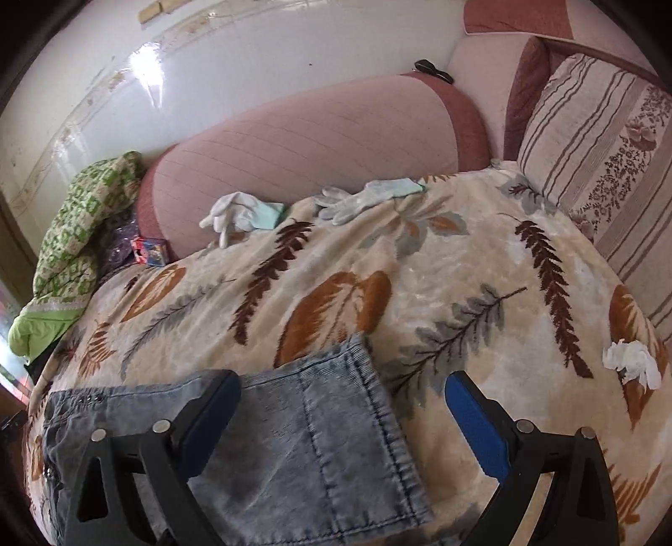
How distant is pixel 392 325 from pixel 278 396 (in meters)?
0.127

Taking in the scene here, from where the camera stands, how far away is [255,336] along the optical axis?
275 mm

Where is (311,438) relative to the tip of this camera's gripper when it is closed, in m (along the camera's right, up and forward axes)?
(-0.024, -0.071, 0.045)

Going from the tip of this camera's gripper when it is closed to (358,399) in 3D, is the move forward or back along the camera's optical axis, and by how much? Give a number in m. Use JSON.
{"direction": "forward", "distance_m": 0.061}

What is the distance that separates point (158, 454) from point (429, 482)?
177 mm

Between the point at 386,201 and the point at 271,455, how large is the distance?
377 millimetres

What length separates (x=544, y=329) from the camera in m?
0.194

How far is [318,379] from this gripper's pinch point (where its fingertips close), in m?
0.091

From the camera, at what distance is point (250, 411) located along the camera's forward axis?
0.211 metres

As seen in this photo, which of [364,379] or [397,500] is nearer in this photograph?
[397,500]

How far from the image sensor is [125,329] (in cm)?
34.5

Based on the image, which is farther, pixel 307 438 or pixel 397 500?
pixel 307 438

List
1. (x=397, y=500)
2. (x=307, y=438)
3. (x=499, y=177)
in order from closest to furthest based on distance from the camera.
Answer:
(x=397, y=500), (x=307, y=438), (x=499, y=177)

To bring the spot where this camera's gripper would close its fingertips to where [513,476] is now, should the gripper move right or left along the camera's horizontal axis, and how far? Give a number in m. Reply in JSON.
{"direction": "right", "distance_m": 0.044}

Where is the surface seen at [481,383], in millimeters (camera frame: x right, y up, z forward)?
(118, -73, 186)

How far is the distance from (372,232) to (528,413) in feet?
0.954

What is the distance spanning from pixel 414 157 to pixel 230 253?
0.378 metres

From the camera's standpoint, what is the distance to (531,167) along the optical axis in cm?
32.3

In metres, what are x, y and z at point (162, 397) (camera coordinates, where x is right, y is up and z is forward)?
(-0.209, -0.118, 0.233)

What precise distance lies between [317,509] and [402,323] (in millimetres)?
182

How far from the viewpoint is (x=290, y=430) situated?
18.7cm

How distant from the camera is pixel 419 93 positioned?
1.259 feet

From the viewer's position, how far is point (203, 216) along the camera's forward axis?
0.435 metres

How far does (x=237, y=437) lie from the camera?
7.43 inches

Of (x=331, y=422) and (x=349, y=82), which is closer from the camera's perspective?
(x=331, y=422)

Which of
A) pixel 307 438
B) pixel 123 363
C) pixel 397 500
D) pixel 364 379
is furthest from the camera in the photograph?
pixel 123 363

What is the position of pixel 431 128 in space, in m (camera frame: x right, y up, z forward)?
(0.175, 0.323, 0.397)
